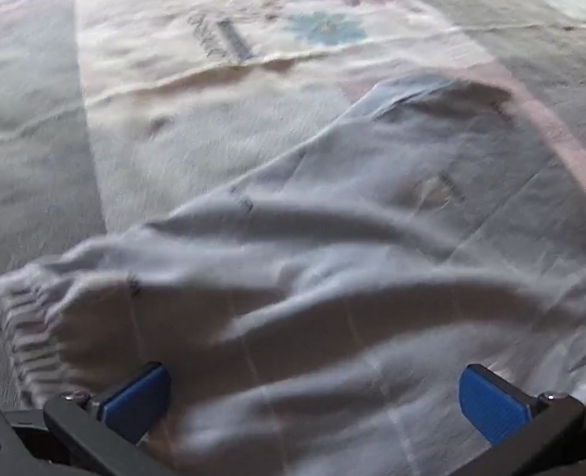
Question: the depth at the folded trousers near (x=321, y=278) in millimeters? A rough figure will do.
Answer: Along the camera's viewing axis, the folded trousers near (x=321, y=278) is 188 mm out.

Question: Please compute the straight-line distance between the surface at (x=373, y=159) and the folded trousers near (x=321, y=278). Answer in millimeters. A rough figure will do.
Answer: The direct distance between the surface at (x=373, y=159) and the folded trousers near (x=321, y=278) works out to 83 mm.

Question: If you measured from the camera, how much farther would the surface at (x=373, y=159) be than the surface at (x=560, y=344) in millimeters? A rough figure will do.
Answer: The surface at (x=373, y=159) sits deeper in the scene than the surface at (x=560, y=344), by 51 mm.

